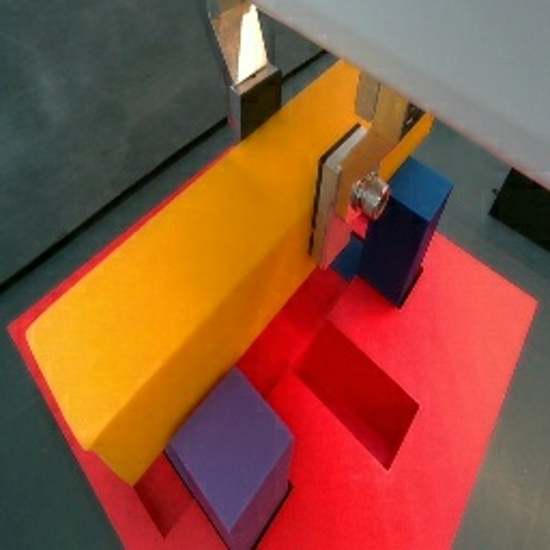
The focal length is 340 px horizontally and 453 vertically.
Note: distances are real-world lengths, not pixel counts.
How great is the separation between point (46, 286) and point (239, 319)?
241 millimetres

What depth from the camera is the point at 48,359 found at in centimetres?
9.3

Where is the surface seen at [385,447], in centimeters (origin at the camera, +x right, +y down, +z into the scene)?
(7.3, 7.9, 20.8)

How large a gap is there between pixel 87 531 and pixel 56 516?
2.1cm

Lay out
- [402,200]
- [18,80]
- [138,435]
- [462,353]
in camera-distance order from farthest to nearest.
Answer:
[18,80] > [462,353] > [402,200] > [138,435]

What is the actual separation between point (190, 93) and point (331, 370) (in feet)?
0.902

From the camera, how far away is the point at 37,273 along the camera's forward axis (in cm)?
28.6

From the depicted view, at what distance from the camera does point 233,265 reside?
0.108 meters

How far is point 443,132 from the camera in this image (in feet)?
1.282

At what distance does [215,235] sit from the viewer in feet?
0.370

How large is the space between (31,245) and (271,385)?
23.4cm

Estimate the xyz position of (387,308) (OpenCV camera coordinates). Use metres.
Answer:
(0.073, 0.014, 0.205)

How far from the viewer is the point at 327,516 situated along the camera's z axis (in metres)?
0.151

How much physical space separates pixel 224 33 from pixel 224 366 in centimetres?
8.9

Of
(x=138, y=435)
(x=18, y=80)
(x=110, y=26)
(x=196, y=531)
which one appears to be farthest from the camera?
(x=110, y=26)

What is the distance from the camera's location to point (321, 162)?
0.109m

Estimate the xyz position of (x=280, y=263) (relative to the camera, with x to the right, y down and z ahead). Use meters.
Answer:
(0.004, -0.004, 0.120)

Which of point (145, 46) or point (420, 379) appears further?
point (145, 46)

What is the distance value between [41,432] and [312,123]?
0.225 m

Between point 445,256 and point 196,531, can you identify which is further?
point 445,256

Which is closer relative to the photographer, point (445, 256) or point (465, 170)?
point (445, 256)

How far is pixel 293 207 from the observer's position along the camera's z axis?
11.9 centimetres

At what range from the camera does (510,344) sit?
0.634 ft
